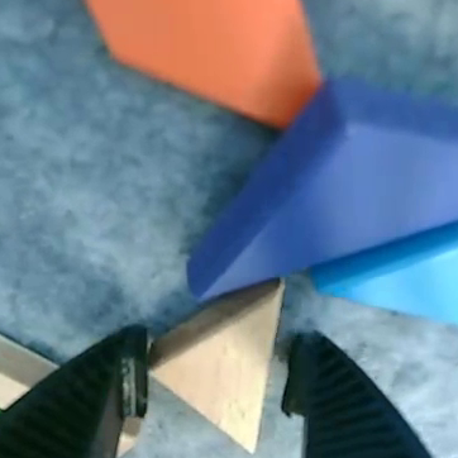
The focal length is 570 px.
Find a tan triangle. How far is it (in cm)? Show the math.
Position in the image: (214, 359)
Endpoints: (152, 346), (268, 367)
Size in the image = sqrt((268 - 152)^2 + (367 - 346)^2) = 118 px
True size ≈ 2.4 cm
Depth = focal length * true size / size in the image = 570 * 2.4 / 118 = 11.6 cm
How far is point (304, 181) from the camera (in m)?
0.075
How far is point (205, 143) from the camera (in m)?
0.094
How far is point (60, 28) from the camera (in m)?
0.084
